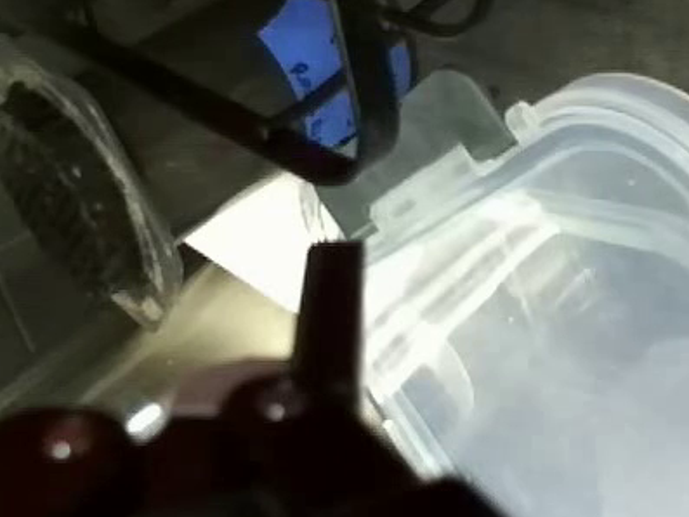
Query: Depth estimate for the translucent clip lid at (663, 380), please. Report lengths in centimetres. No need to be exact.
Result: 32
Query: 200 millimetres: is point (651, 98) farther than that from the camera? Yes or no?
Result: yes
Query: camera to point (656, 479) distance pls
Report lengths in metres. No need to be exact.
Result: 0.34
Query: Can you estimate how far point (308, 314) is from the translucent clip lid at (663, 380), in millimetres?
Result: 196
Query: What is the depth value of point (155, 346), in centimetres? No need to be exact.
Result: 52
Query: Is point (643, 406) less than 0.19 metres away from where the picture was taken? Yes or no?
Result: no
